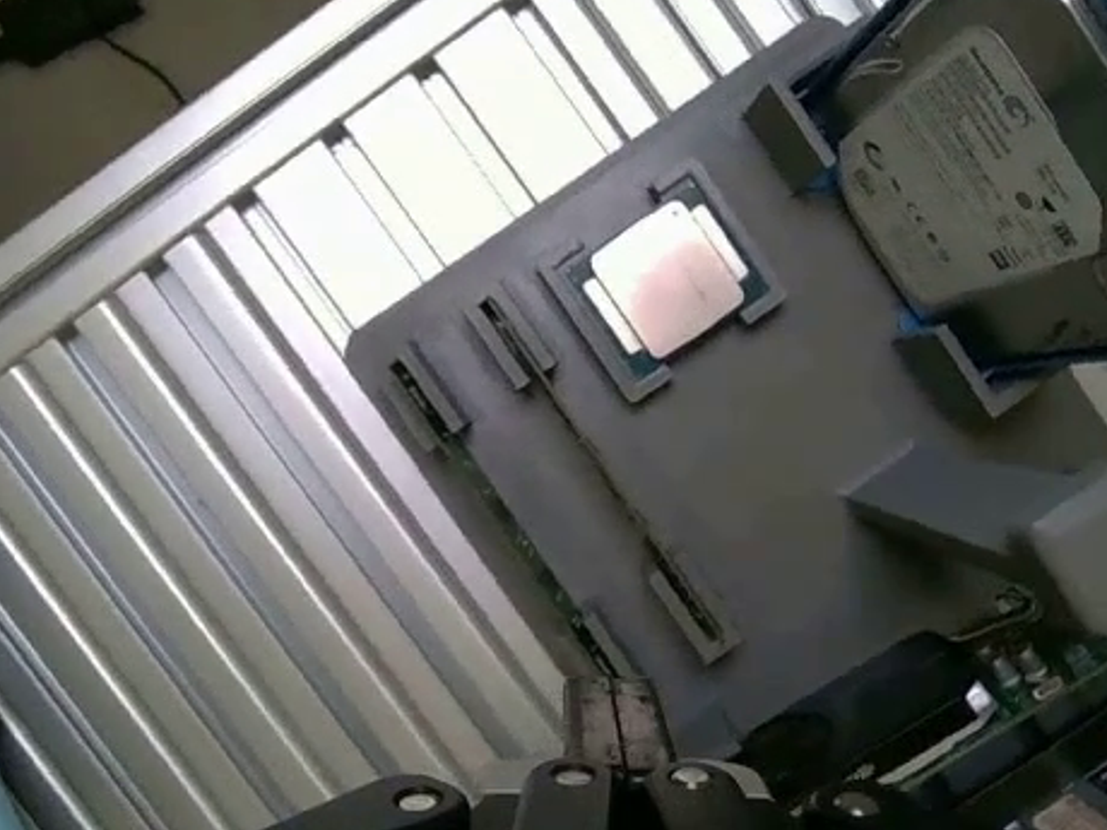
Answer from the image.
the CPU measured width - 44 millimetres
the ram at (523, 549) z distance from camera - 334 millimetres
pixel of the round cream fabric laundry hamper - Not visible
